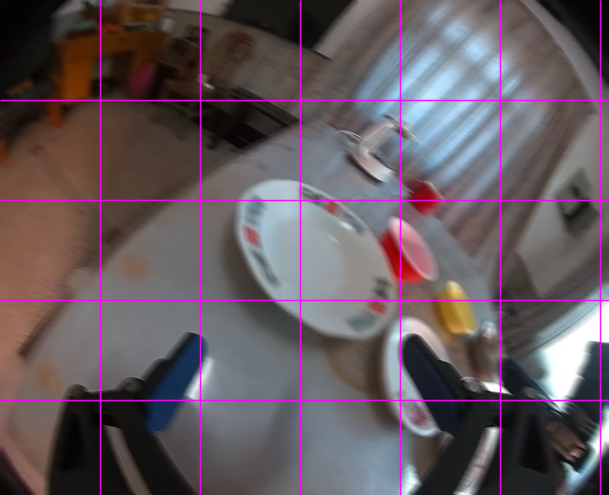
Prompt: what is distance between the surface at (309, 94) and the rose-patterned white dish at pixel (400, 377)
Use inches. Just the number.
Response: 75.0

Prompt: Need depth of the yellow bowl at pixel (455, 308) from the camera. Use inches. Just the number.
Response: 13.4

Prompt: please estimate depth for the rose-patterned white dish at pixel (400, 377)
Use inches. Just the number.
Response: 9.2

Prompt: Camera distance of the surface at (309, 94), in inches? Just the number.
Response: 57.5

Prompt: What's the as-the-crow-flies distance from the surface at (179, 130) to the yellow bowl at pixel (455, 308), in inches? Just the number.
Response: 85.5

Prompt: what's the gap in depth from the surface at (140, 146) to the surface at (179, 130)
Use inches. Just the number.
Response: 12.5

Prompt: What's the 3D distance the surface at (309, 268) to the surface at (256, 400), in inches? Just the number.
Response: 5.9

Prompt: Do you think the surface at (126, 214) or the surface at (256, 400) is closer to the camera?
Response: surface at (256, 400)

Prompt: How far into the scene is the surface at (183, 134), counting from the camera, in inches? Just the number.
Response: 58.6

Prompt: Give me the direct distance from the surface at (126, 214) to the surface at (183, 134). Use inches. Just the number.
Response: 37.2

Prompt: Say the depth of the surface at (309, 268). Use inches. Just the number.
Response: 10.2

